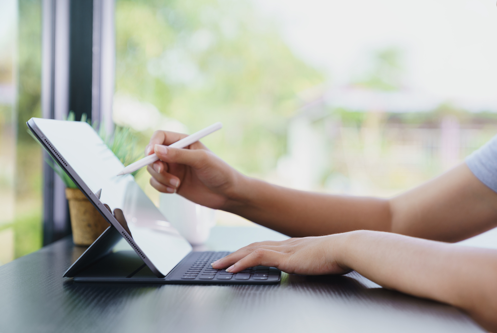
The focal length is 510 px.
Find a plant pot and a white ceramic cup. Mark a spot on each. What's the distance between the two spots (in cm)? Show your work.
Plant pot: at (84, 218), depth: about 75.3 cm
White ceramic cup: at (188, 217), depth: about 75.4 cm
Difference in the image plane: about 15.3 cm
Depth difference = 75.4 - 75.3 = 0.1 cm
Straight-line distance = sqrt(difference in the image plane^2 + depth difference^2) = sqrt(15.3^2 + 0.1^2) = 15.3 cm
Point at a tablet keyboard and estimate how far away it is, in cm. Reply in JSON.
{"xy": [220, 275], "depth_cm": 54.1}
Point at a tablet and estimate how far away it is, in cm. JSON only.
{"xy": [114, 194], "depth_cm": 58.2}
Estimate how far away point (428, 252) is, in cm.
47.9
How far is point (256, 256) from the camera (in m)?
0.550
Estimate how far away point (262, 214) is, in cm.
69.8
